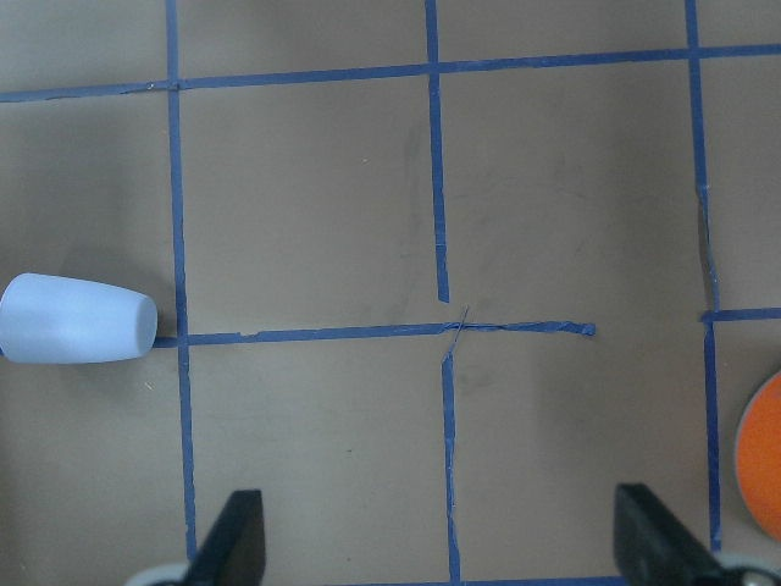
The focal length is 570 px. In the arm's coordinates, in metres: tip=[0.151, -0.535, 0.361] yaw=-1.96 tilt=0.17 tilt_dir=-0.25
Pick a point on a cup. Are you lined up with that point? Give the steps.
Cup: pixel (57, 320)
Spot straight below the gripper: (419, 381)
Error right in the image ~ -0.291 m
Error up in the image ~ 0.061 m
Image right, in the arm's axes = (cos(yaw), sin(yaw)) = (cos(-1.96), sin(-1.96)) = (-0.379, -0.925)
Image up, in the arm's axes = (-sin(yaw), cos(yaw)) = (0.925, -0.379)
Move = error right * image right + error up * image up = -0.291 * (-0.379, -0.925) + 0.061 * (0.925, -0.379) = (0.167, 0.246) m
Goal = tip + move = (0.151, -0.535) + (0.167, 0.246) = (0.318, -0.289) m
Distance to move = sqrt(0.167**2 + 0.246**2) = 0.297 m
Lined up (within 0.02 m)? 0.297 >= 0.02, so no
